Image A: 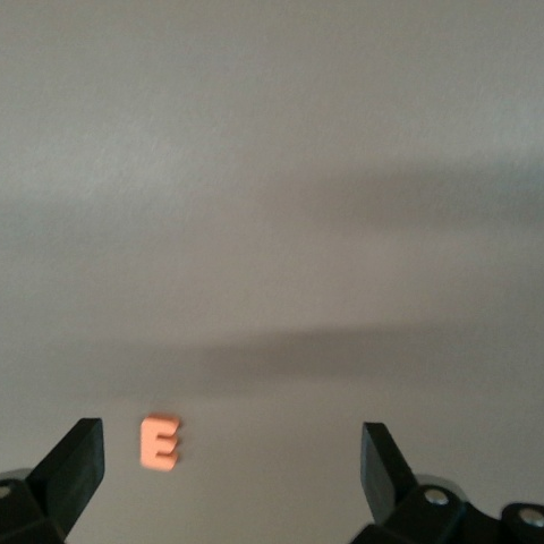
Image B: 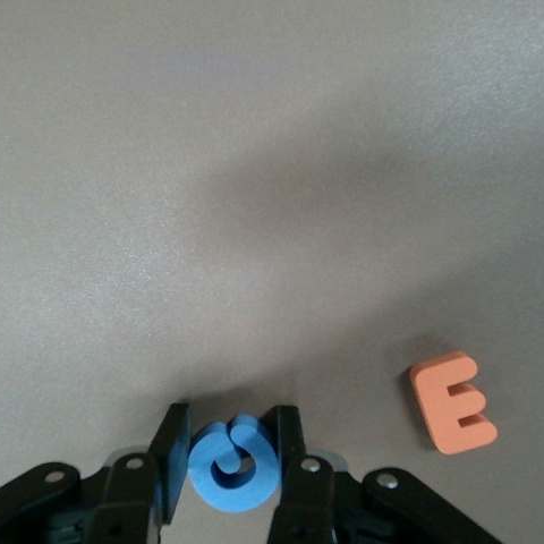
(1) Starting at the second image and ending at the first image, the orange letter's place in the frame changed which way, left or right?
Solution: left
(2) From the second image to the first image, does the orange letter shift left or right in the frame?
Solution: left
